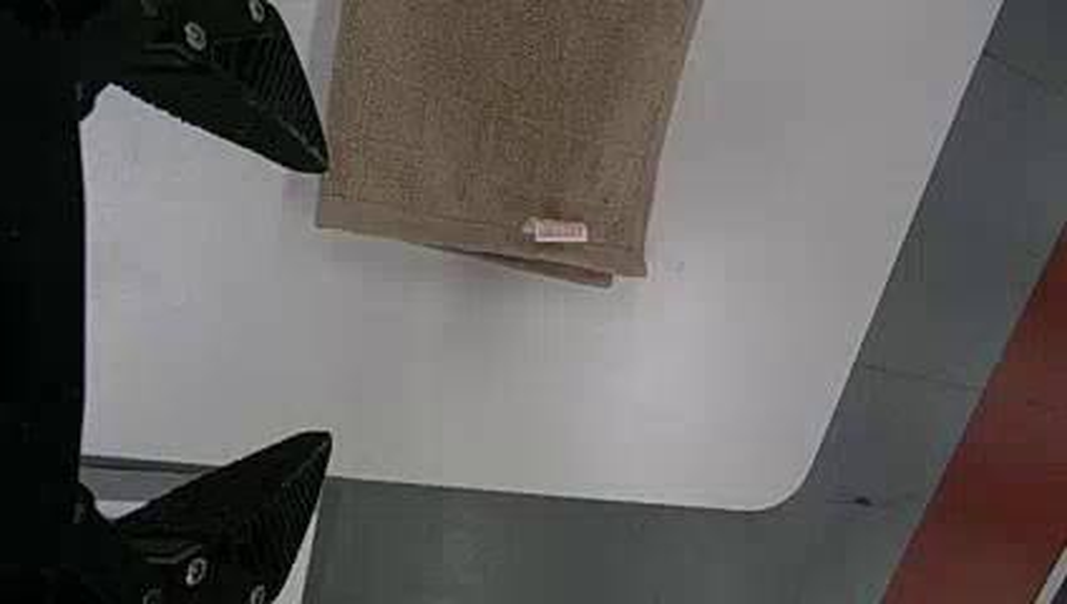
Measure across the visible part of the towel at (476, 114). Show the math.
Actual span ≈ 16.7 cm
Endpoints: (332, 90), (662, 145)
Span in the image = √((662 − 332)² + (145 − 90)²) = 335 px
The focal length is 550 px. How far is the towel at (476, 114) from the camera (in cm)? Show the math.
Depth = focal length × actual span / span in the image = 550 × 16.7 / 335 = 27.4 cm
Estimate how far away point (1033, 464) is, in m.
1.861
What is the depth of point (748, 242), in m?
0.332
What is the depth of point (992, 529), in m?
1.903
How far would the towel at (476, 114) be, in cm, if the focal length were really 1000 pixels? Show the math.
Depth = focal length × actual span / span in the image = 1000 × 16.7 / 335 = 49.9 cm
